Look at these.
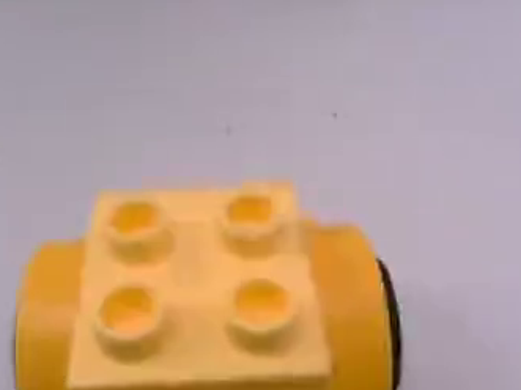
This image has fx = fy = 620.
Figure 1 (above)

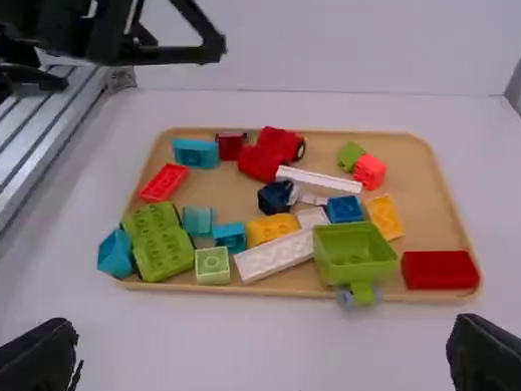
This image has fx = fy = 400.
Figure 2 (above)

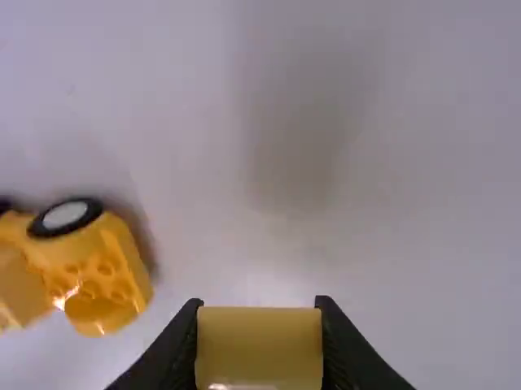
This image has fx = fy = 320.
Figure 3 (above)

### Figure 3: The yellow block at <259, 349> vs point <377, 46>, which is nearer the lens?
the yellow block at <259, 349>

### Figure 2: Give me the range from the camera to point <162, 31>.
approx. 24.3 in

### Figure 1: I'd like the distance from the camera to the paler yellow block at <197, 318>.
approx. 3.0 in

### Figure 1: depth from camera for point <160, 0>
approx. 9.4 in

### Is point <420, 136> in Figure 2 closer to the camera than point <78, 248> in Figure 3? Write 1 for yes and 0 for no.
0

